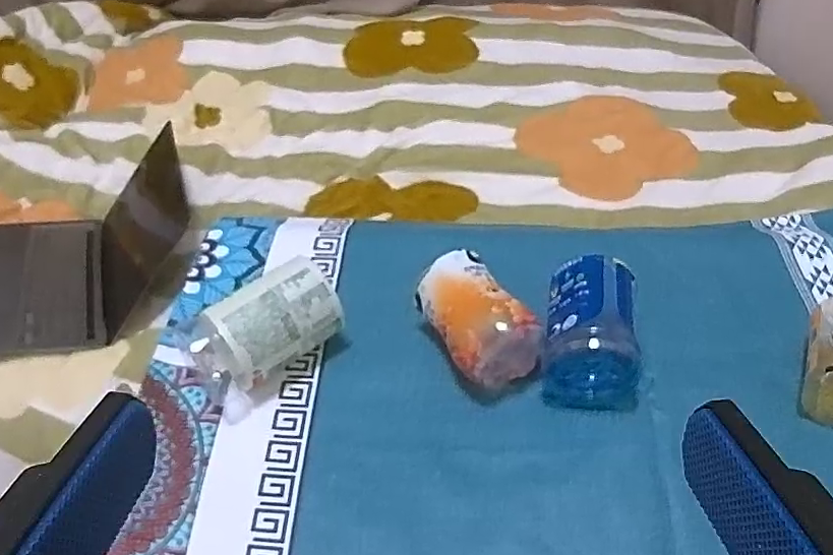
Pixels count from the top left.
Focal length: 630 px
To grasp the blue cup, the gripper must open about 5.6 centimeters.
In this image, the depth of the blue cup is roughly 37.2 centimeters.
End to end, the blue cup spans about 10.7 centimeters.
